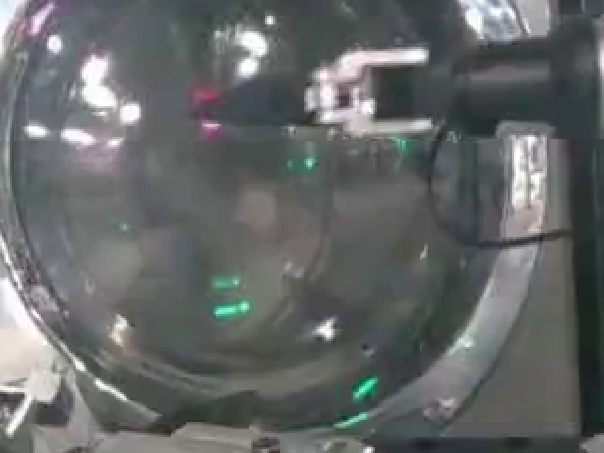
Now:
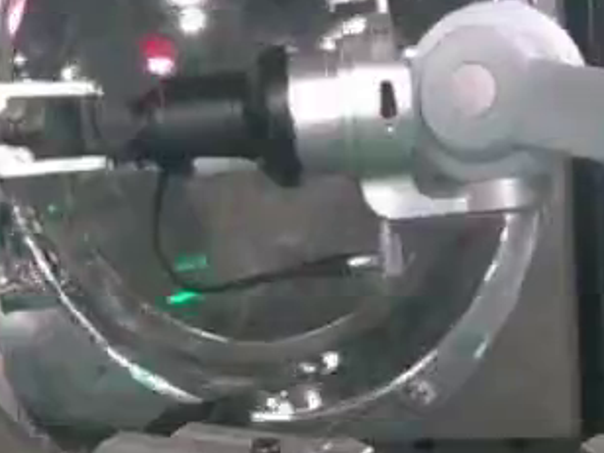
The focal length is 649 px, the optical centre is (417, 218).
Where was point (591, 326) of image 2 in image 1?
[592, 357]
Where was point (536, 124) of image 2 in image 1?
moved
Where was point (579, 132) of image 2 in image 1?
moved
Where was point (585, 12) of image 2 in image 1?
hidden
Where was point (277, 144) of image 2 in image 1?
moved
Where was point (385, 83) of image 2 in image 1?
moved
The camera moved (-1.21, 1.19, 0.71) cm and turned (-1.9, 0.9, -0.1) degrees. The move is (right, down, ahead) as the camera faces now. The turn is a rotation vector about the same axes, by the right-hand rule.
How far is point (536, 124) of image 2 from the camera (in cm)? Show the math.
Same point in image 1: it moved, so can't triangulate
Estimated depth ≈ 28.6 cm
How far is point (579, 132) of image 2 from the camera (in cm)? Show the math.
Same point in image 1: it moved, so can't triangulate
Estimated depth ≈ 27.7 cm
